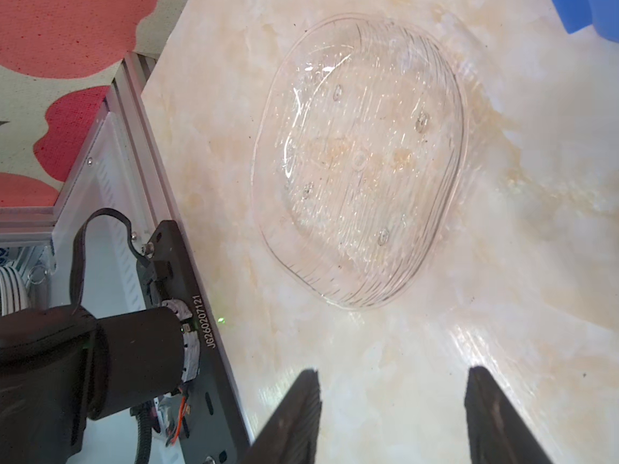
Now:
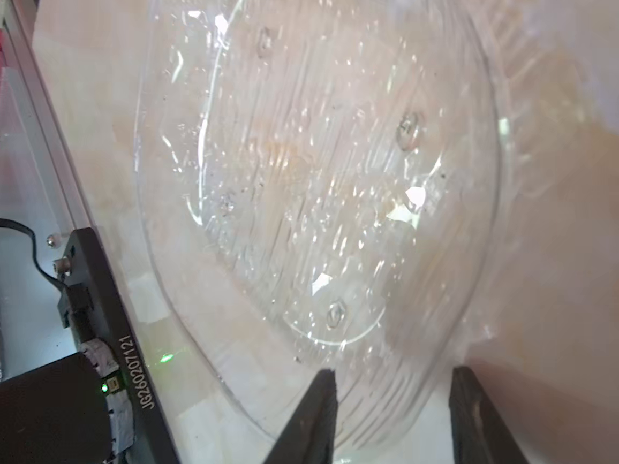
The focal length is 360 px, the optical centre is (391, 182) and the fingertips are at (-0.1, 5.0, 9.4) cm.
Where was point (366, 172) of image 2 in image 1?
[395, 147]
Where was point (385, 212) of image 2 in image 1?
[403, 167]
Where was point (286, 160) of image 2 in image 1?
[349, 150]
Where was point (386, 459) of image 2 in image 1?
[394, 312]
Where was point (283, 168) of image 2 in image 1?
[347, 155]
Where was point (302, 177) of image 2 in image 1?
[358, 158]
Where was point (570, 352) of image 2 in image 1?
[488, 218]
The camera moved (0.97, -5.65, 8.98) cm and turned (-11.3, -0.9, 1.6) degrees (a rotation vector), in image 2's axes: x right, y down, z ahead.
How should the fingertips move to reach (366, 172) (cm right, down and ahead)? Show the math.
In image 1: (395, 147)
Lens distortion: small
With the camera's turn undone = (395, 147) rotated by (11.3, 0.9, -1.6) degrees = (399, 73)
Shift in y = 73 - 172 = -99 px
Pixels from centre = 73 - 182 = -109 px
Depth = (focal length · move down - pixels from centre · move ahead) / shift = (360 · (-5.65) - (-109) · 8.98) / (-99) = (-2034 - (-978.82)) / (-99) = -1055.18 / (-99) = 10.7 cm
Right of the camera = (x - centre x) · depth / focal length = (366 - 391) · 10.7 / 360 = -0.7 cm
Down from the camera = (y - centre y) · depth / focal length = (172 - 182) · 10.7 / 360 = -0.3 cm
From the fingertips = (right, down, depth) - fingertips = (-0.7, -0.3, 10.7) - (-0.1, 5.0, 9.4) = (-0.6, -5.3, 1.3) cm
Is that point where the fingertips would close? no
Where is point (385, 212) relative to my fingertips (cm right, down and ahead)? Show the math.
In image 1: (403, 167)
Lens distortion: small
With the camera's turn undone = (403, 167) rotated by (11.3, 0.9, -1.6) degrees = (408, 94)
Shift in y = 94 - 212 = -118 px
Pixels from centre = 94 - 182 = -88 px
Depth = (focal length · move down - pixels from centre · move ahead) / shift = (360 · (-5.65) - (-88) · 8.98) / (-118) = (-2034 - (-790.24)) / (-118) = -1243.76 / (-118) = 10.5 cm
Right of the camera = (x - centre x) · depth / focal length = (385 - 391) · 10.5 / 360 = -0.2 cm
Down from the camera = (y - centre y) · depth / focal length = (212 - 182) · 10.5 / 360 = 0.9 cm
From the fingertips = (right, down, depth) - fingertips = (-0.2, 0.9, 10.5) - (-0.1, 5.0, 9.4) = (-0.1, -4.1, 1.1) cm
Is that point where the fingertips would close? no
